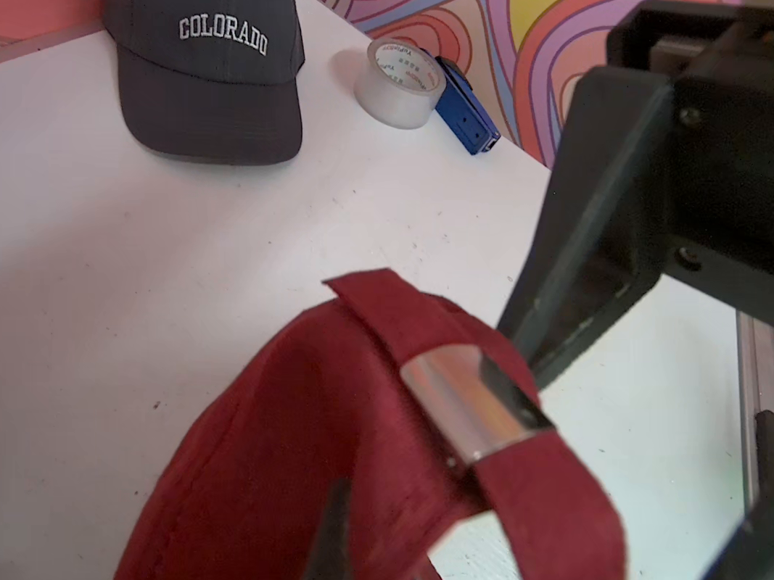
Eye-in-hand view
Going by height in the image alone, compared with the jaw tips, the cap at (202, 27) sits higher.
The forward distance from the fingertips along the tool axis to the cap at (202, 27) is 39.0 cm.
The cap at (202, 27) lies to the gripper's left.
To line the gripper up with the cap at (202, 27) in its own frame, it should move 13.0 cm left and 4.6 cm up.
